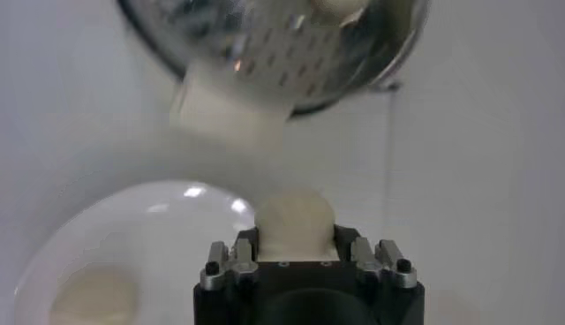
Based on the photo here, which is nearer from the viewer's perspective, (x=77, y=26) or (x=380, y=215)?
(x=77, y=26)

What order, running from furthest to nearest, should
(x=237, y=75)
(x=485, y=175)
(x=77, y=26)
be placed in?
(x=485, y=175) → (x=77, y=26) → (x=237, y=75)

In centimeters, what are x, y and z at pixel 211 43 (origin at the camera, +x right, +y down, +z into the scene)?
(-6.7, -11.3, 26.5)

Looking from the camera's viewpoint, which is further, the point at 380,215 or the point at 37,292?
the point at 380,215

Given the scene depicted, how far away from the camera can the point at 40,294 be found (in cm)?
30.9

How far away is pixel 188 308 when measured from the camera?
38.1cm

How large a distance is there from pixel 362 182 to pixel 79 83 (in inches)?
17.11

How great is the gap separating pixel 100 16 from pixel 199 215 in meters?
0.277

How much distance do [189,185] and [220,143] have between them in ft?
0.239

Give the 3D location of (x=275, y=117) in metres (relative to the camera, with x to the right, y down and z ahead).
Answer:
(-0.007, -0.040, 0.231)

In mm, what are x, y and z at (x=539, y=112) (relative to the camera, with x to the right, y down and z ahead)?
(637, -138, 719)

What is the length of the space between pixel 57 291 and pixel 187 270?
5.46 inches

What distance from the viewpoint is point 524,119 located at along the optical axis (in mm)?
691

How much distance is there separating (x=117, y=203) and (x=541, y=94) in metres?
0.954

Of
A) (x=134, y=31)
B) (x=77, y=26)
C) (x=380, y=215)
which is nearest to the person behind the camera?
(x=134, y=31)

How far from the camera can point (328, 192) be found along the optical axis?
0.482m

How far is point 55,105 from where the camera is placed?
1.091 feet

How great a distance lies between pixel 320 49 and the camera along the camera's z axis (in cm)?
31.8

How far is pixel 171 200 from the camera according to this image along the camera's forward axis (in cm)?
36.7

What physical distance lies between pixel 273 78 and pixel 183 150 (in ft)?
0.563

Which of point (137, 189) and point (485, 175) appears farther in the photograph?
point (485, 175)

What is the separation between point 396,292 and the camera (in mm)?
146

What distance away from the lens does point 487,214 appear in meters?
0.635
